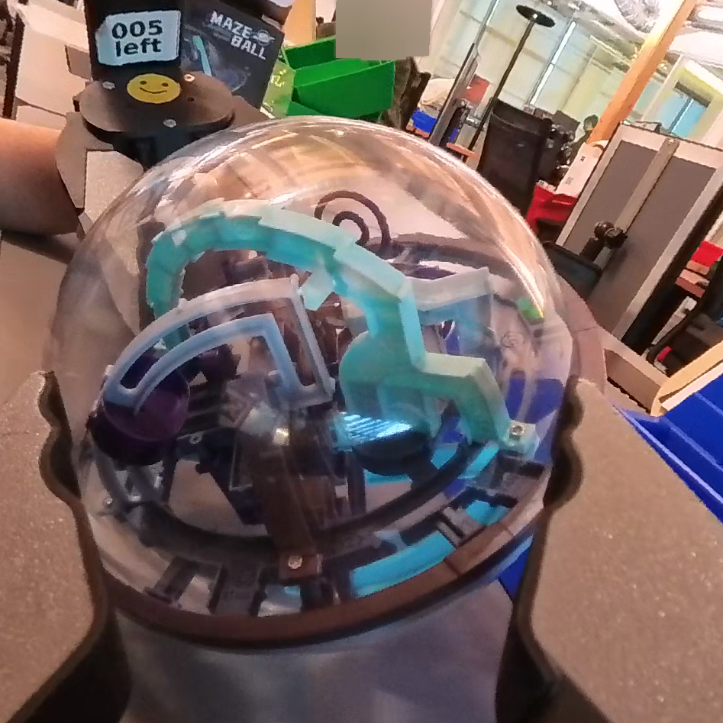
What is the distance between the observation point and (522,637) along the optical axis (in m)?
0.070

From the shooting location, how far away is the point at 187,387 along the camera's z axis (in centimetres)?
12.7

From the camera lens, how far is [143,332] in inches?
5.07

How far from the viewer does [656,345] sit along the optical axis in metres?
2.683

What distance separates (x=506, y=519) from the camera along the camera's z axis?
0.128 metres

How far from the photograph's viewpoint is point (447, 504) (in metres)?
0.126

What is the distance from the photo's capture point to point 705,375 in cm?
47.3

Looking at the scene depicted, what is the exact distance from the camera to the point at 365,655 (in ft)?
0.701
